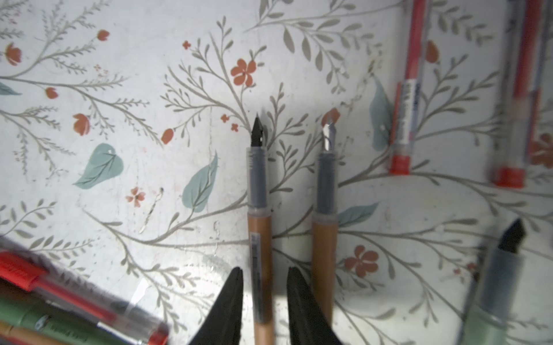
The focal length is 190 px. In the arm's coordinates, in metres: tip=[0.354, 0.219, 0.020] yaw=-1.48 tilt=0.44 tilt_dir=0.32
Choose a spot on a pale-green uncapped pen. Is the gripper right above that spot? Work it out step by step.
Pale-green uncapped pen: pixel (497, 286)
Where the gripper would land: (269, 279)
Gap right in the picture ≈ 0.101 m
Gap up in the picture ≈ 0.004 m
Picture right, in the arm's axes = (cos(yaw), sin(yaw)) = (cos(-1.48), sin(-1.48)) = (0.091, -0.996)
Picture up, in the arm's axes = (-sin(yaw), cos(yaw)) = (0.996, 0.091)
Move = gap right × picture right + gap up × picture up = 0.101 × (0.091, -0.996) + 0.004 × (0.996, 0.091) = (0.013, -0.100) m
Goal = tip + move = (0.354, 0.219) + (0.013, -0.100) = (0.367, 0.119) m
Length of the move = √(0.013² + (-0.100)²) = 0.101 m
Lined up (within 0.02 m)? 0.101 ≥ 0.02, so no
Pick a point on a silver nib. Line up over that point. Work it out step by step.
Silver nib: pixel (329, 139)
Where the gripper would land: (269, 279)
Gap right in the picture ≈ 0.029 m
Gap up in the picture ≈ 0.065 m
Picture right, in the arm's axes = (cos(yaw), sin(yaw)) = (cos(-1.48), sin(-1.48)) = (0.091, -0.996)
Picture up, in the arm's axes = (-sin(yaw), cos(yaw)) = (0.996, 0.091)
Move = gap right × picture right + gap up × picture up = 0.029 × (0.091, -0.996) + 0.065 × (0.996, 0.091) = (0.067, -0.023) m
Goal = tip + move = (0.354, 0.219) + (0.067, -0.023) = (0.421, 0.196) m
Length of the move = √(0.067² + (-0.023)²) = 0.071 m
Lined up already (within 0.02 m)? 0.071 ≥ 0.02, so no
